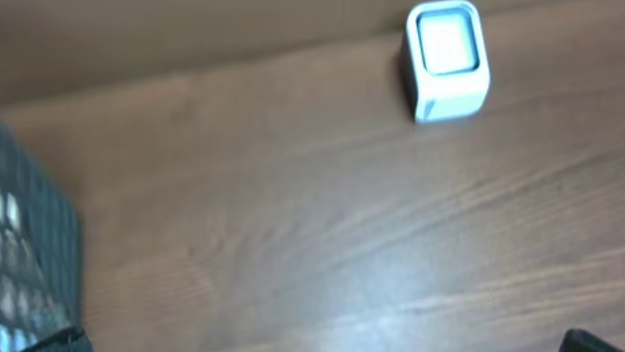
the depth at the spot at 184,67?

Roughly 62.3 centimeters from the viewpoint.

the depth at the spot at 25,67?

Roughly 56.7 centimeters from the viewpoint.

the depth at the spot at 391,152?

Roughly 55.9 centimeters from the viewpoint.

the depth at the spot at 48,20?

Roughly 52.1 centimeters from the viewpoint.

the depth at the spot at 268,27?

Roughly 60.0 centimeters from the viewpoint.

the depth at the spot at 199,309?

Roughly 47.6 centimeters from the viewpoint.

